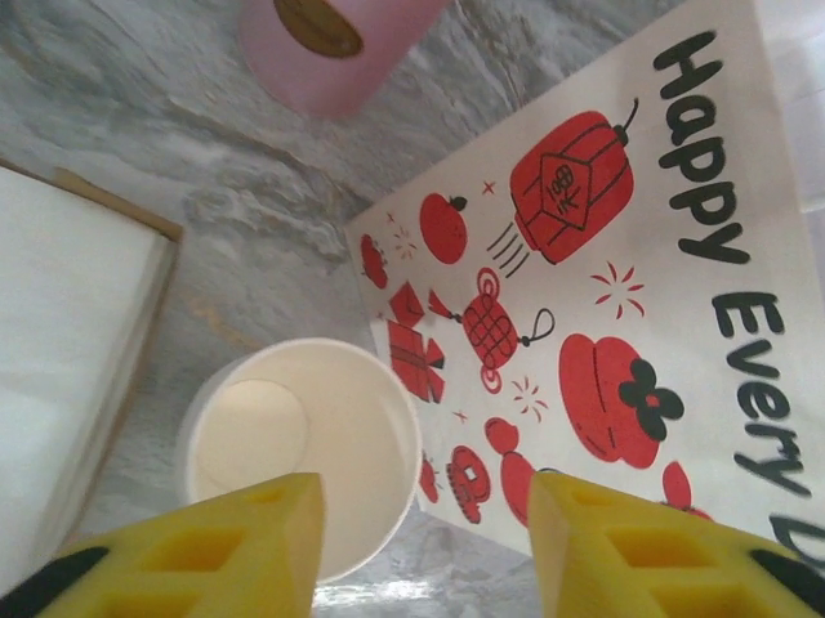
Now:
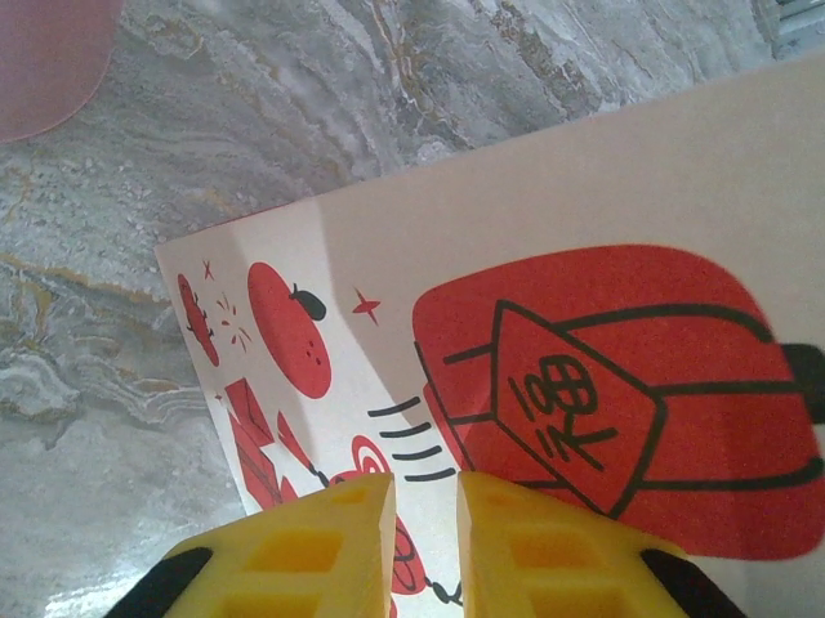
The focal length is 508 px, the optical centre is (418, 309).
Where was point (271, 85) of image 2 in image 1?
[450, 107]
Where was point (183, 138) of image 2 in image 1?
[406, 128]
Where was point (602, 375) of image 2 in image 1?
moved
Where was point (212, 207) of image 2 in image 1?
[416, 166]
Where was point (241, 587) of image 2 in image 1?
on the gripper
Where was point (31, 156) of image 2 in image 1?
[339, 125]
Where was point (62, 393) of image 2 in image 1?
[338, 246]
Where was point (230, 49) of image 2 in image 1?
[431, 87]
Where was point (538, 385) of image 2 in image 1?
moved
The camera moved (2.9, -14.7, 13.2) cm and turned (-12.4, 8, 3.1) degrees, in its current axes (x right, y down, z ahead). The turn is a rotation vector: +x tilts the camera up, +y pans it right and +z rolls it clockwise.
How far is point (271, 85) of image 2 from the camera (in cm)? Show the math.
In image 1: (450, 107)
Lens distortion: small
Corrected for the turn = (450, 107) rotated by (12.4, -8, -3.1) degrees = (363, -35)
Parallax in y = -35 - 85 = -120 px
Pixels from centre = -35 - 309 = -344 px
Depth = (focal length * move down - pixels from centre * move ahead) / parallax = (508 * (-14.7) - (-344) * 13.2) / (-120) = (-7467.6 - (-4540.8)) / (-120) = -2926.8 / (-120) = 24.4 cm
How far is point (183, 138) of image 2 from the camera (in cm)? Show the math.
In image 1: (406, 128)
Lens distortion: small
Corrected for the turn = (406, 128) rotated by (12.4, -8, -3.1) degrees = (314, -10)
Parallax in y = -10 - 138 = -148 px
Pixels from centre = -10 - 309 = -319 px
Depth = (focal length * move down - pixels from centre * move ahead) / parallax = (508 * (-14.7) - (-319) * 13.2) / (-148) = (-7467.6 - (-4210.8)) / (-148) = -3256.8 / (-148) = 22.0 cm
